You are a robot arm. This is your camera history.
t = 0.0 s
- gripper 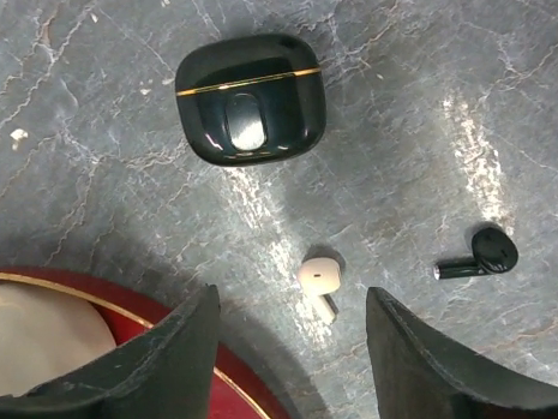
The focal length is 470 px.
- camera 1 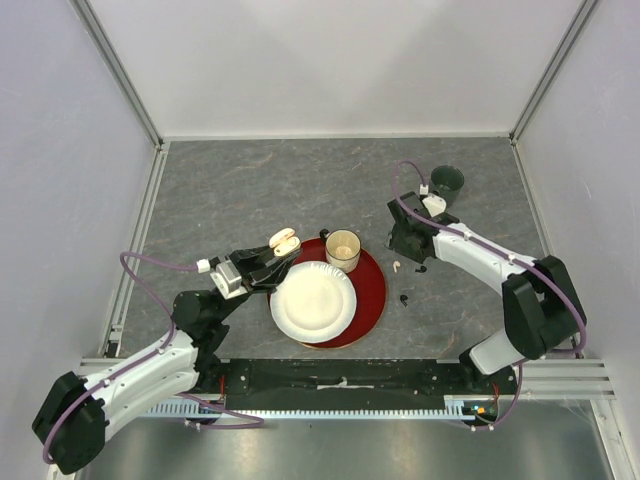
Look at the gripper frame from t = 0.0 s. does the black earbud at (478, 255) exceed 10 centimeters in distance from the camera Yes.
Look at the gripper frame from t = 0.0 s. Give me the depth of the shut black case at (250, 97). Close to 16.2 centimeters.
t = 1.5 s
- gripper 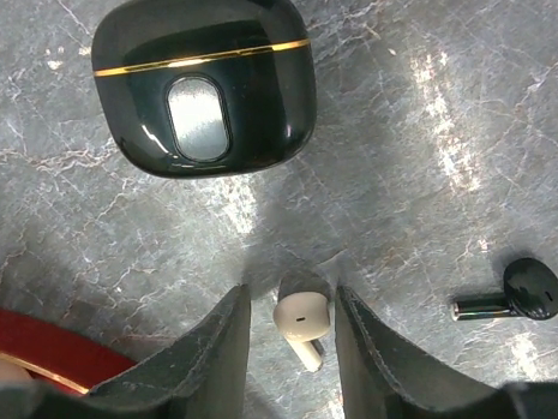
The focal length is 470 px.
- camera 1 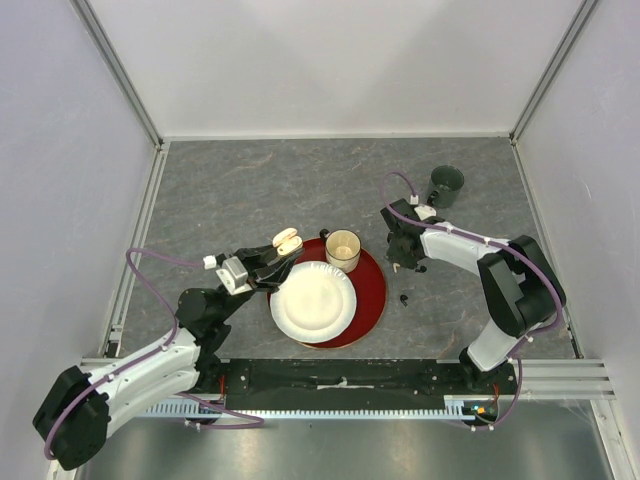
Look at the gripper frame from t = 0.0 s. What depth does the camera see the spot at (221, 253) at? 20.7 centimeters, roughly.
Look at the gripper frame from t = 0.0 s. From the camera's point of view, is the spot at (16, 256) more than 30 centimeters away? No.
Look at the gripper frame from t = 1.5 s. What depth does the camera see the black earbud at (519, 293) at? It's about 13.0 centimeters away.
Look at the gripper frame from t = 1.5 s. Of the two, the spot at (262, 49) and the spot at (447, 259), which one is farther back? Looks like the spot at (447, 259).
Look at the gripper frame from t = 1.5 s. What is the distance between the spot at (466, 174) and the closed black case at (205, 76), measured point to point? About 7.5 centimeters apart.
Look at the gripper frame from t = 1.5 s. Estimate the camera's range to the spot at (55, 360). It's roughly 14.9 centimeters from the lens.
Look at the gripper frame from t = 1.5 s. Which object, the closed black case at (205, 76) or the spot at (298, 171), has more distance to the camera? I'd go with the spot at (298, 171).
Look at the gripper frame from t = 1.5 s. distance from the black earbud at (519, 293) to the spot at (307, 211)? Just about 6.5 centimeters.
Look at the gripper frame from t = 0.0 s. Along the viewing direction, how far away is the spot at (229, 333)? That's 21.8 centimeters.
